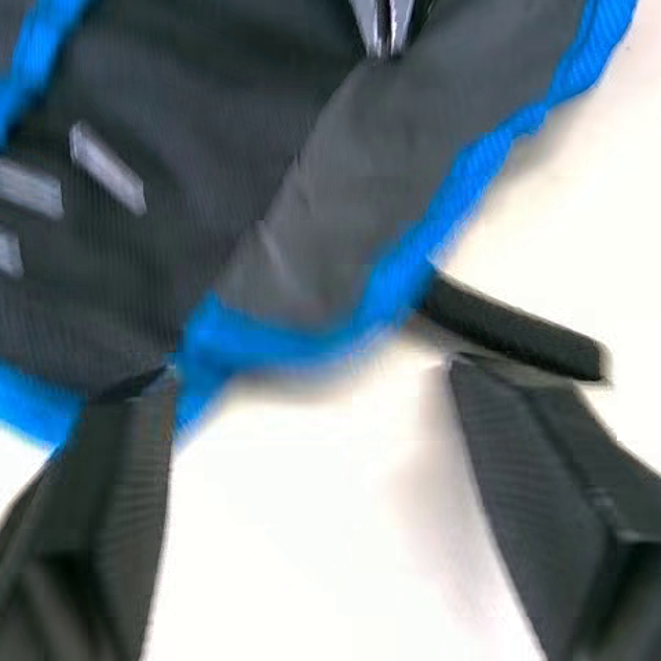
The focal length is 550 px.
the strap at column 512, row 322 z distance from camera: 10 cm.
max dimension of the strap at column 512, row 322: 3 cm.
